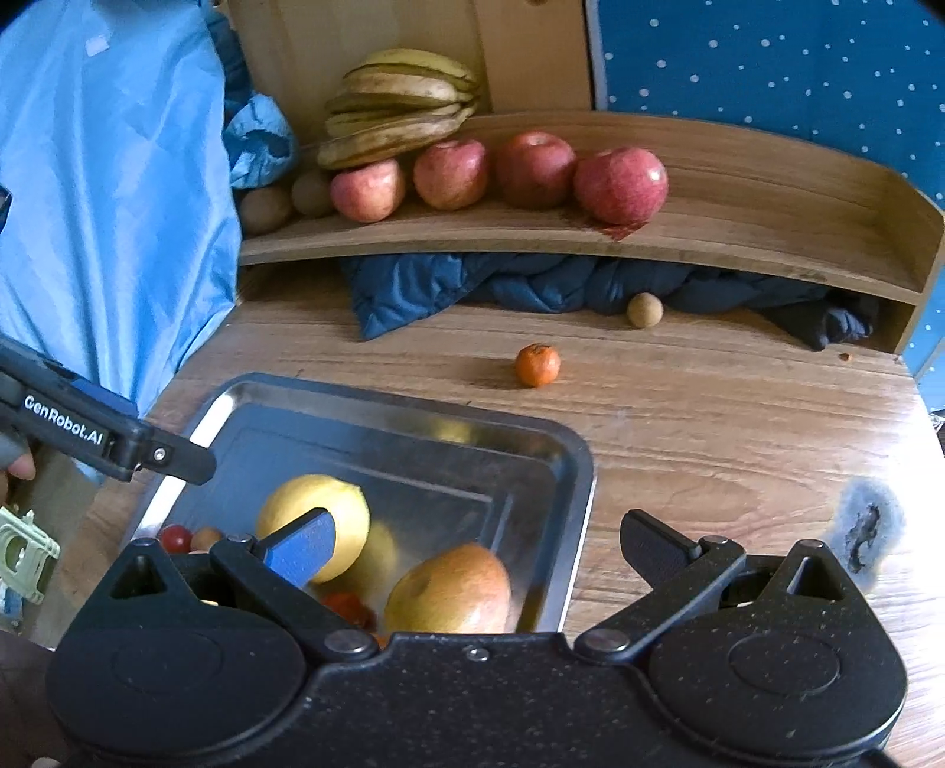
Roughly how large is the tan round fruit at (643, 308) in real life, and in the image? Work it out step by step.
True size ≈ 2.7 cm
Edge pixels: (636, 294), (652, 327)
Size in pixels = √((652 − 636)² + (327 − 294)²) = 37 px
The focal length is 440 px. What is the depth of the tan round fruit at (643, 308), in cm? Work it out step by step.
Distance from the camera = focal length × true size / size in pixels = 440 × 2.7 / 37 = 32.1 cm
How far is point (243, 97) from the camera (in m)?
0.349
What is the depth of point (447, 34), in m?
0.282
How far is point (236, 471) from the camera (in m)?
0.287
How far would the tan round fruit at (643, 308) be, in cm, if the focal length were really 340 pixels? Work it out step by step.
Distance from the camera = focal length × true size / size in pixels = 340 × 2.7 / 37 = 24.8 cm
